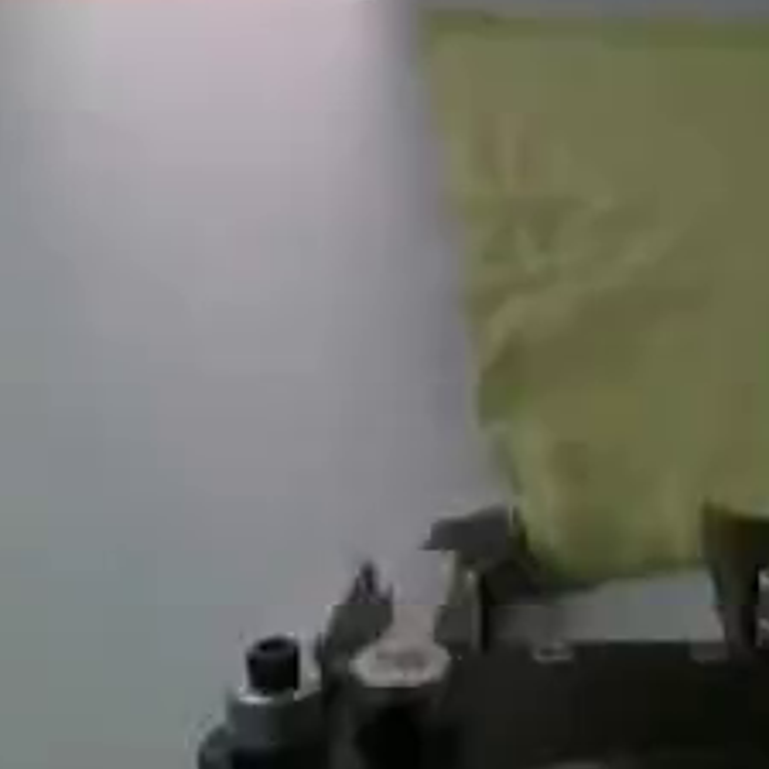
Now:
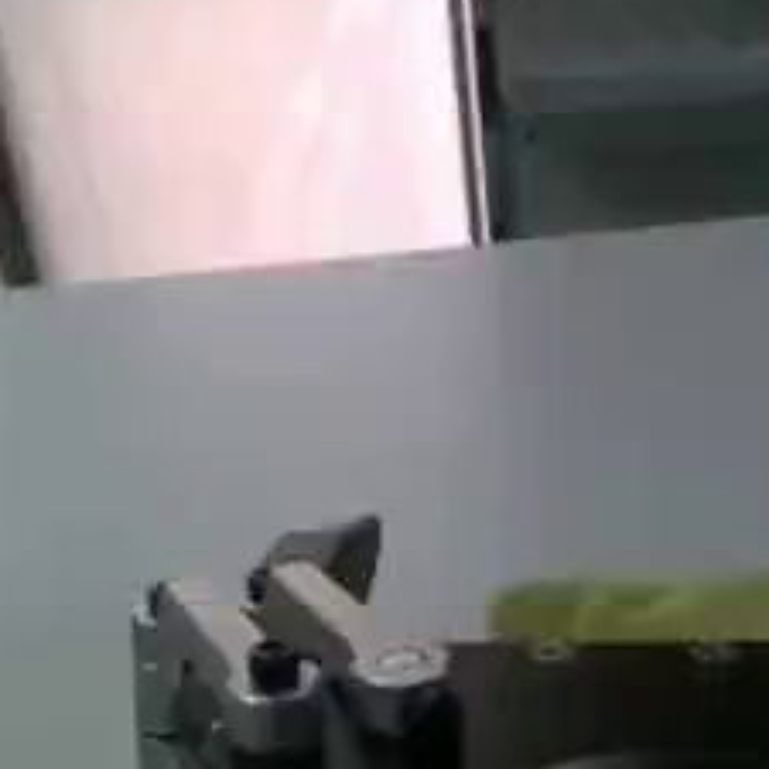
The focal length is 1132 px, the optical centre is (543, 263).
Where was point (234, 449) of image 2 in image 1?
[117, 66]
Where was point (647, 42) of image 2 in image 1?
out of view
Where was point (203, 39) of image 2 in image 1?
out of view
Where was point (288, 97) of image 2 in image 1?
out of view
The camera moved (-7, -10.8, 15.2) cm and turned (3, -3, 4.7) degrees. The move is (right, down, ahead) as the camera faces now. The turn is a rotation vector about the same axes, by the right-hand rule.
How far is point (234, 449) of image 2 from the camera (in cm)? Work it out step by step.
Same point in image 1: (117, 66)
Lens distortion: small
Corrected for the turn = (117, 66) rotated by (-3, 3, -4.7) degrees = (174, 162)
Disparity in y = 162 - 449 = -287 px
Pixels from centre = 162 - 263 = -101 px
Depth = (focal length * move down - pixels from centre * move ahead) / disparity = (1132 * (-10.8) - (-101) * 15.2) / (-287) = (-12225.6 - (-1535.2)) / (-287) = -10690.4 / (-287) = 37.2 cm
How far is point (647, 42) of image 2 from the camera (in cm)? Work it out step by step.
Same point in image 1: out of view, so can't triangulate
Estimated depth ≈ 110.6 cm
